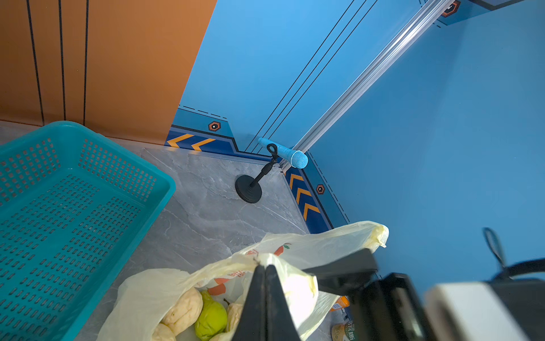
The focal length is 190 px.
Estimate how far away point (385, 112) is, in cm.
72.8
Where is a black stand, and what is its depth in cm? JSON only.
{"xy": [247, 185], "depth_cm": 75.2}
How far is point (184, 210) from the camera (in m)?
0.554
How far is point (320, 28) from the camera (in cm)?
56.0
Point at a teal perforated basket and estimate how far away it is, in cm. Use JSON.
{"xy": [84, 197], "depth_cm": 42.7}
